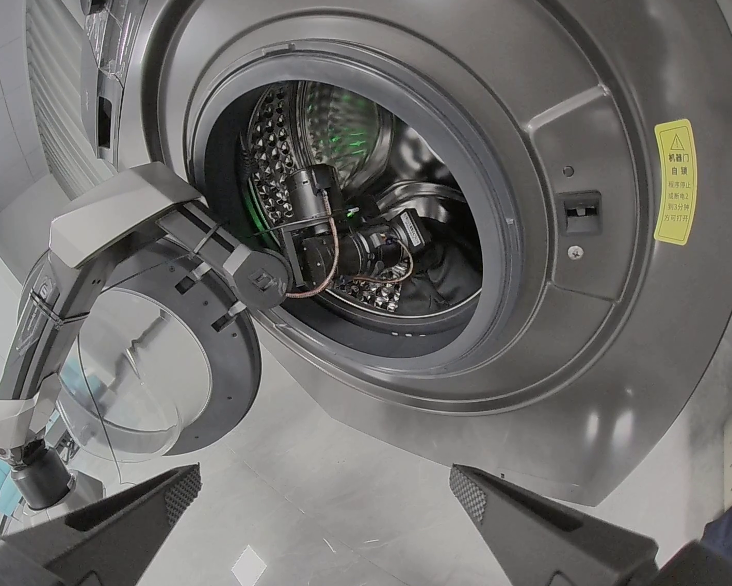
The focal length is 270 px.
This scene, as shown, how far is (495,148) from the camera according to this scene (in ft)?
0.39

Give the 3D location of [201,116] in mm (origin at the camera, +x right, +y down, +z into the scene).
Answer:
(-124, -149, 174)

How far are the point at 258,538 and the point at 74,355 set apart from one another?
55.4 centimetres

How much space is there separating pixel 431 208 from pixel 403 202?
5.3 cm

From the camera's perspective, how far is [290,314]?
355mm

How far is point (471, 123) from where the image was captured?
116 millimetres

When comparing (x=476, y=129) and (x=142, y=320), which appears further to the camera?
(x=142, y=320)

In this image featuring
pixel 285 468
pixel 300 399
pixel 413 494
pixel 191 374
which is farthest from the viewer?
pixel 300 399

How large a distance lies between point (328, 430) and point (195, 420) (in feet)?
1.14

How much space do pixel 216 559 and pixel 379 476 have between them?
47.7 cm

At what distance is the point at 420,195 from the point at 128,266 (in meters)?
0.47

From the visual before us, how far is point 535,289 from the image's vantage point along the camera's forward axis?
15.5 cm

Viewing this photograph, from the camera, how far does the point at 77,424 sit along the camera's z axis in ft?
0.82

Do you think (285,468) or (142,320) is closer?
(142,320)

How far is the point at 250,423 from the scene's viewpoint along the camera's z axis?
2.505 feet

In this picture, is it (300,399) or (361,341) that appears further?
(300,399)

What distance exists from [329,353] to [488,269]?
10.66 inches

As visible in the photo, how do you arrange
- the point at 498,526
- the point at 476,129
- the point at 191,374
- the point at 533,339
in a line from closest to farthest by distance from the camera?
the point at 498,526
the point at 476,129
the point at 533,339
the point at 191,374

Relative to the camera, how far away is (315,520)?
0.43m

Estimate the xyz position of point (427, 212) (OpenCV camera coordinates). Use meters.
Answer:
(0.111, -0.144, 0.480)

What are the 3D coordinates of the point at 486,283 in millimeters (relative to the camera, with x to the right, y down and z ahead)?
(77, -7, 169)

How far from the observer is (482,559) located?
28.6 cm

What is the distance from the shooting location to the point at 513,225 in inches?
5.33
